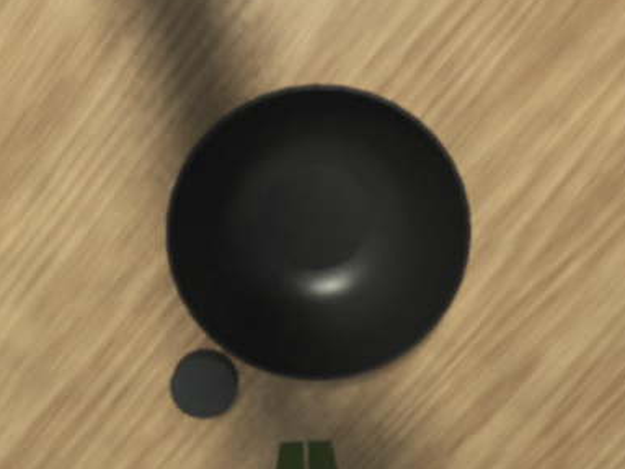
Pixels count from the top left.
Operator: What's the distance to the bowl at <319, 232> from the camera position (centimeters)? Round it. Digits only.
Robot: 46
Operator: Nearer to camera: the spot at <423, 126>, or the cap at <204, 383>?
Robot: spot at <423, 126>
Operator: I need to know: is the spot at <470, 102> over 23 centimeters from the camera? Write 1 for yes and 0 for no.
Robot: 1
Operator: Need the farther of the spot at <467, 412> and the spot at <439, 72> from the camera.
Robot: spot at <467, 412>
